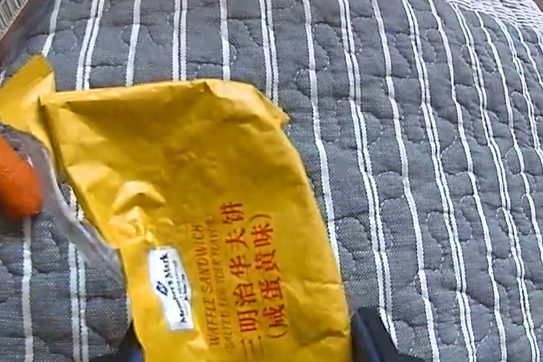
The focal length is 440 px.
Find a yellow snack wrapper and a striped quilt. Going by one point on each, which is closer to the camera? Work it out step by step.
Yellow snack wrapper: at (188, 175), depth ~ 11.7 cm
Striped quilt: at (477, 172), depth ~ 23.7 cm
Compare the depths: 11.7 < 23.7
Answer: yellow snack wrapper
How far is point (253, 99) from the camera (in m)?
0.117
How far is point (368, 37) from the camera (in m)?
0.243
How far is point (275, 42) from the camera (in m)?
0.229
